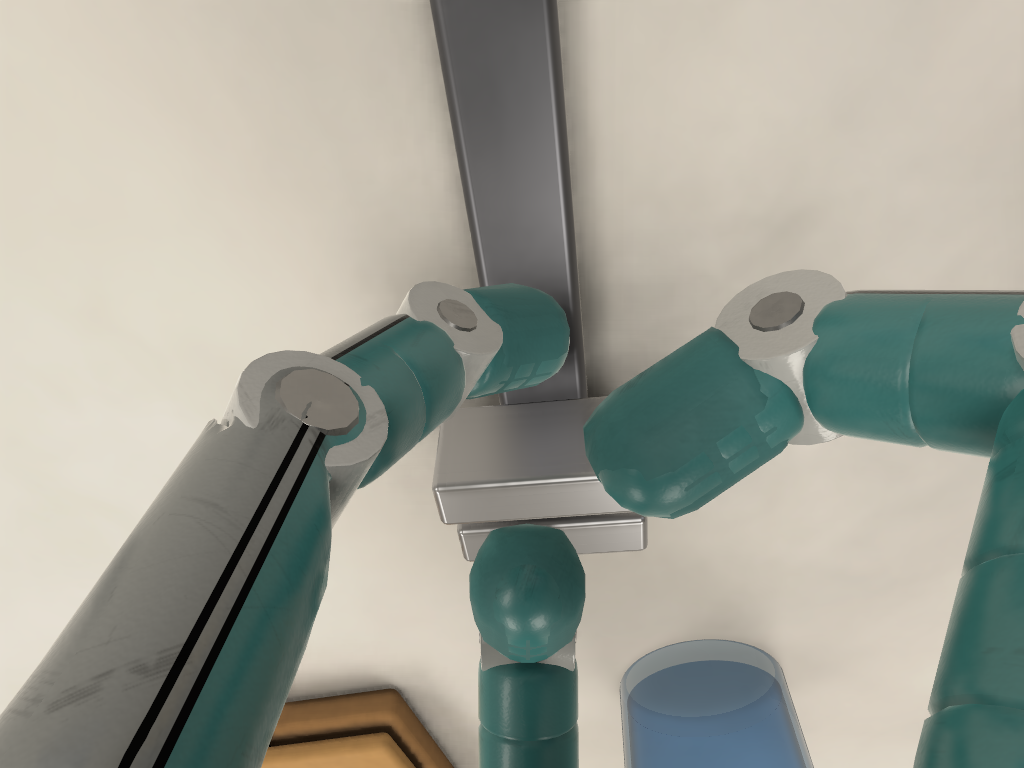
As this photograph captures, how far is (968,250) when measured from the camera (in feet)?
0.606

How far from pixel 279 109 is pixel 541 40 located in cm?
6.0

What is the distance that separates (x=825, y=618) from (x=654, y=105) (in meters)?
0.213

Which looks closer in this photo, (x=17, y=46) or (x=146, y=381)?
(x=17, y=46)

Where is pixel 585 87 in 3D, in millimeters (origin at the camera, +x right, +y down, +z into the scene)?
(16, -64, 161)

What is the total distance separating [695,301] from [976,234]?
0.224 feet

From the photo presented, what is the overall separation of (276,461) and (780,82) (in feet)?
0.454

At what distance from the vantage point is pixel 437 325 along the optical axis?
10.7 cm

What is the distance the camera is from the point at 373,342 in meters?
0.098

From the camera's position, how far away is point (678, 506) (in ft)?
0.303

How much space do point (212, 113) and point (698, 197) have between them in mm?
113

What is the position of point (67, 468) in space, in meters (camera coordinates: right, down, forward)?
(-0.143, 0.027, 0.239)

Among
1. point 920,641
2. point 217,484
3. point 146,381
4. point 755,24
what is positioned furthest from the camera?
point 920,641

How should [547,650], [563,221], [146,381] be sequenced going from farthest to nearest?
[146,381], [563,221], [547,650]

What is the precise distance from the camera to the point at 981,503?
65 mm

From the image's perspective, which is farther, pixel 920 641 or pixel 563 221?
pixel 920 641

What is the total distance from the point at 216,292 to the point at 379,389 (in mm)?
124

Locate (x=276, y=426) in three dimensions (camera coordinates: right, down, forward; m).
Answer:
(-0.025, 0.004, 0.078)

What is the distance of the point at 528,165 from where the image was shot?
164 millimetres

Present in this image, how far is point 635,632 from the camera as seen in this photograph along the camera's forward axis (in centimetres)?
29.3

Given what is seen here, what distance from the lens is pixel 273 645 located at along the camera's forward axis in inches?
2.49

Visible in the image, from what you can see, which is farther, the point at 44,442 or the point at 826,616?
the point at 826,616

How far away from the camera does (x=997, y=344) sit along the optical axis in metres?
0.071
